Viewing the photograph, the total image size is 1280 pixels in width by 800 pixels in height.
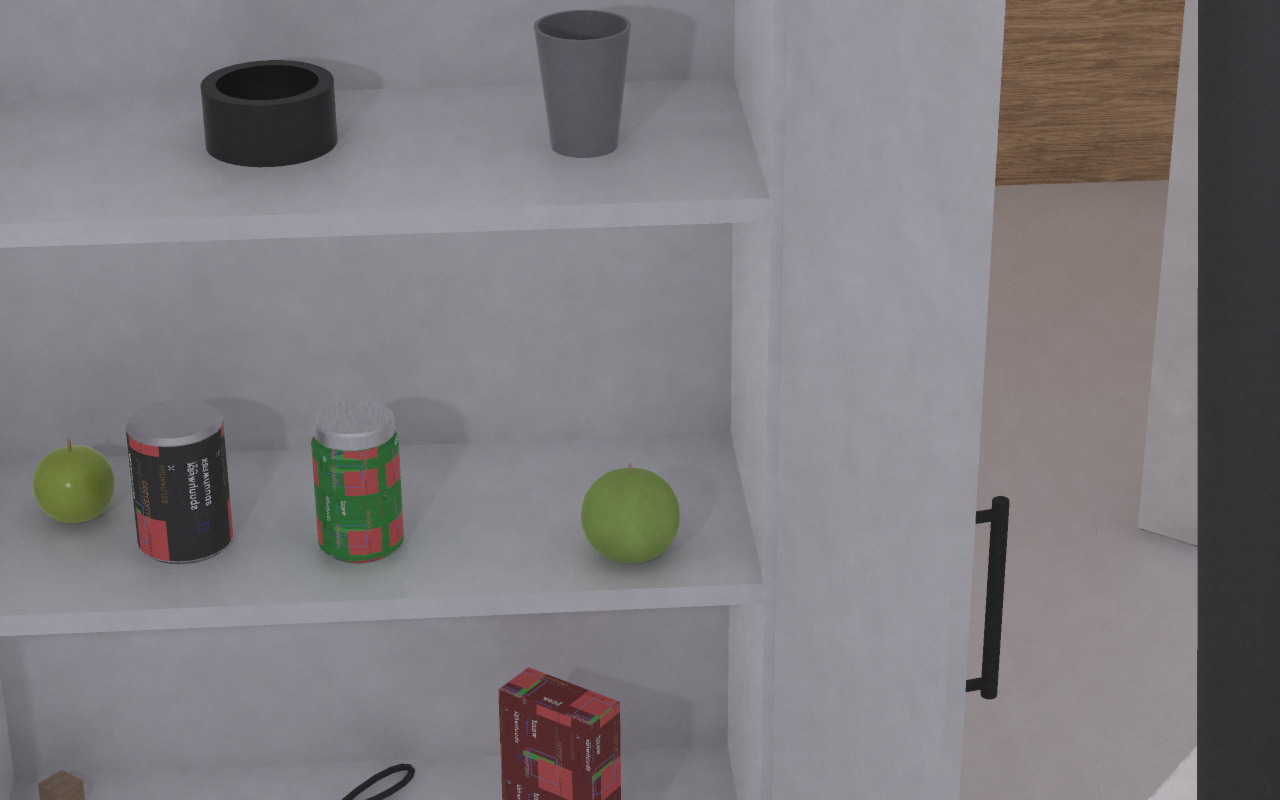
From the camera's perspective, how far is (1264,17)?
360 mm

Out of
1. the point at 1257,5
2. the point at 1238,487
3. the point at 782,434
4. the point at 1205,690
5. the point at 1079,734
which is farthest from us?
the point at 1079,734

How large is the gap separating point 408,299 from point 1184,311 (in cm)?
86.7

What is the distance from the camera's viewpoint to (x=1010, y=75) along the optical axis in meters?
3.535

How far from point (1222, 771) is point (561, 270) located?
5.746ft

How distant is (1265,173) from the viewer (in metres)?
0.369

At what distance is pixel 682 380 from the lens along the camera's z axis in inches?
86.89

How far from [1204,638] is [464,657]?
1.925m

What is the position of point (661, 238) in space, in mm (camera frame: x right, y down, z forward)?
(18, -132, 2147)

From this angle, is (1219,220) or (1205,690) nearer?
(1219,220)

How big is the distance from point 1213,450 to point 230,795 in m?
1.993

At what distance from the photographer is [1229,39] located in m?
0.367

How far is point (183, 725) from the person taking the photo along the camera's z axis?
2.326 meters

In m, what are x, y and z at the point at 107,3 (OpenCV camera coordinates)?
(-0.410, -0.305, 2.026)

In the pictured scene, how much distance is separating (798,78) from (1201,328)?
1.421 metres

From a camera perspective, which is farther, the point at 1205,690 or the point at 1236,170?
the point at 1205,690

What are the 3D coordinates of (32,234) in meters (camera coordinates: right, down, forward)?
(-0.424, -0.116, 1.840)

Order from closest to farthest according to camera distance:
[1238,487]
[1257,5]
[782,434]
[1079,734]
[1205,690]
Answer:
[1257,5] < [1238,487] < [1205,690] < [782,434] < [1079,734]

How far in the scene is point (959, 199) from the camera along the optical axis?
154.8 centimetres

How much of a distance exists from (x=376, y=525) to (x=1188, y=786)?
3.918 ft

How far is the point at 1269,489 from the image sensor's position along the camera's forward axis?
0.388m

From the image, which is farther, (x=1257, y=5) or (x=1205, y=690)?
(x=1205, y=690)

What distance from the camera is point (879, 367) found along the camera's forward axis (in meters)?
1.720
